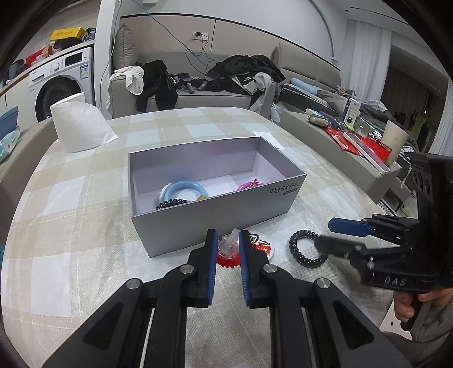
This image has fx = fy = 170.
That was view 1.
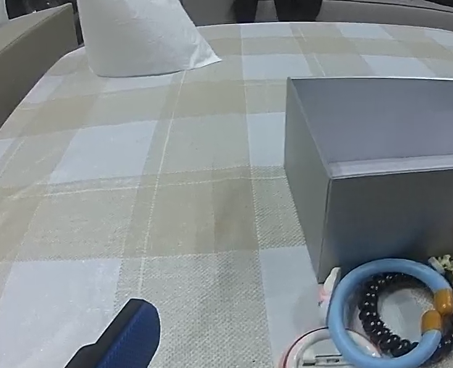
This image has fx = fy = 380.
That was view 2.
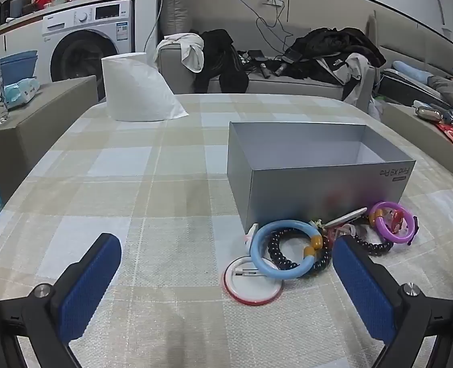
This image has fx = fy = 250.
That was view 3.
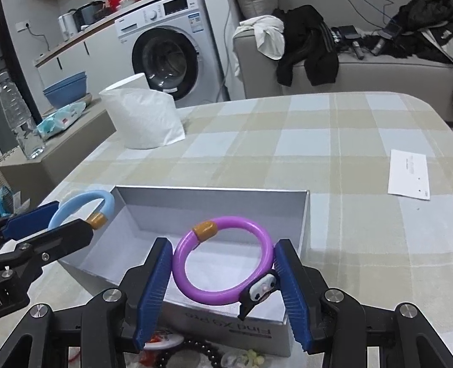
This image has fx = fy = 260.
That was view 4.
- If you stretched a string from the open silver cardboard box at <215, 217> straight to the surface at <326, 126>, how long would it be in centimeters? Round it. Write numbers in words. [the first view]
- Forty-four centimetres
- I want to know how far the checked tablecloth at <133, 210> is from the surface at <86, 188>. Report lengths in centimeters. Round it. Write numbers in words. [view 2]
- Five centimetres
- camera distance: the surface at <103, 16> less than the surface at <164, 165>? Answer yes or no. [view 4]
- No
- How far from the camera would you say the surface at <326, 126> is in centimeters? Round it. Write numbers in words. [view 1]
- Forty-one centimetres
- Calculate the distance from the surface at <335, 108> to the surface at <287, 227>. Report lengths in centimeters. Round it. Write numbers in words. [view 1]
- One hundred seventy-six centimetres
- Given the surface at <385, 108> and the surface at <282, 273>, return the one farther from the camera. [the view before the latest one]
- The surface at <385, 108>
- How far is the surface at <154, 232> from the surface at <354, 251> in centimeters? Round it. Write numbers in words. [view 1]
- Seventeen centimetres
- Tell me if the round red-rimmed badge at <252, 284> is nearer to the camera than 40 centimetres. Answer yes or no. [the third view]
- Yes
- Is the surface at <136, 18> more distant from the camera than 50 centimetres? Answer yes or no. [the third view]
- Yes
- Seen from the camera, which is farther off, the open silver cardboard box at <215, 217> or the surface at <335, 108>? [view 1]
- The surface at <335, 108>
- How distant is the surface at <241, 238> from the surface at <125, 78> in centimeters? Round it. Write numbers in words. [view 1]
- One hundred eighteen centimetres
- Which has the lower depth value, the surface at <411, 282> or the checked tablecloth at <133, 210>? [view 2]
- The surface at <411, 282>
